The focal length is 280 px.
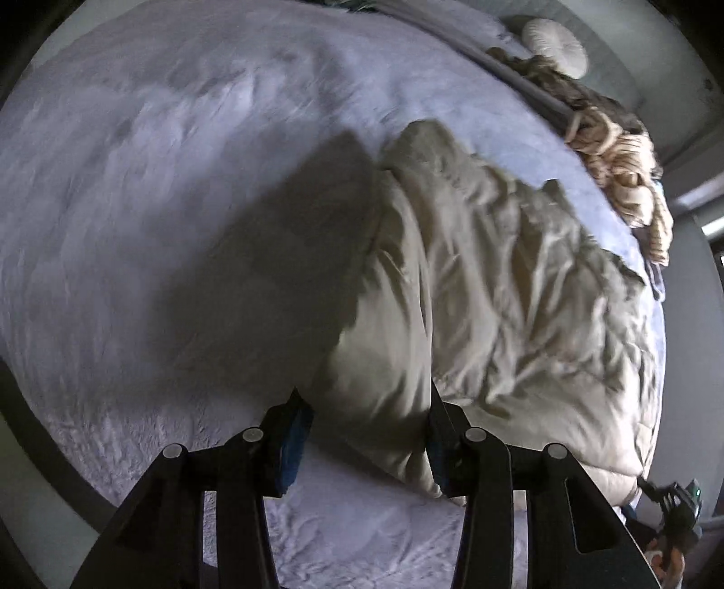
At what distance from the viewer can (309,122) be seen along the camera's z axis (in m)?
0.226

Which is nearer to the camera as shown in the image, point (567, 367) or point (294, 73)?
point (567, 367)

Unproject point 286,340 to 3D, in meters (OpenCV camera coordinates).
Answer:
(-0.046, 0.019, 0.157)

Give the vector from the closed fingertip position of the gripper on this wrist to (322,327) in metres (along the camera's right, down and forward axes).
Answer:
(-0.025, -0.023, 0.036)

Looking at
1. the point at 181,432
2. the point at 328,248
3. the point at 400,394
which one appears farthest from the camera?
the point at 328,248

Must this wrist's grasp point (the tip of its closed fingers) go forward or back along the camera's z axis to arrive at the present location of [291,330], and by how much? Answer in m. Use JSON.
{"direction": "forward", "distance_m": 0.030}

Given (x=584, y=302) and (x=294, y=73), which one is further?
(x=294, y=73)

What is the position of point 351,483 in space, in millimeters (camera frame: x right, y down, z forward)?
(-7, 95, 130)

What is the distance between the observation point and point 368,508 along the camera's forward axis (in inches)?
5.00

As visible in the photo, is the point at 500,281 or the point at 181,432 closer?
the point at 181,432

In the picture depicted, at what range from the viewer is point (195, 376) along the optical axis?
0.130m

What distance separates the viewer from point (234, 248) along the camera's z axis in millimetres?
168

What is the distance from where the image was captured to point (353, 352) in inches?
3.61

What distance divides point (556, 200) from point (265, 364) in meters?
0.346

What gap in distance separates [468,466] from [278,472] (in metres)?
0.054

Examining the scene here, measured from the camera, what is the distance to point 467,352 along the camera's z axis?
142mm

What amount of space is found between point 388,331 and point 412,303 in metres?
0.017

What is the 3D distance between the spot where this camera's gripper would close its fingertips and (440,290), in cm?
6.1

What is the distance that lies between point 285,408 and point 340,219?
15.4cm

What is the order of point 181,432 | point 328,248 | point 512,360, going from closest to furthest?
point 181,432 < point 512,360 < point 328,248

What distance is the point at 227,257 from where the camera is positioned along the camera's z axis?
0.164 m

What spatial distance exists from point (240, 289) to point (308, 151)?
0.141m

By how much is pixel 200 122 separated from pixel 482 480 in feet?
1.015

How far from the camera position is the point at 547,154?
1.314 feet

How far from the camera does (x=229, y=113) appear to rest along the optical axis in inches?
7.79

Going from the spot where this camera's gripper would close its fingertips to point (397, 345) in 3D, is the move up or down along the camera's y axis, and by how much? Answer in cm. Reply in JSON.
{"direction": "up", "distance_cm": 2.1}

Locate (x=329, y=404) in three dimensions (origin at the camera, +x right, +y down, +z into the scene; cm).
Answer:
(-1.3, 3.4, 9.5)
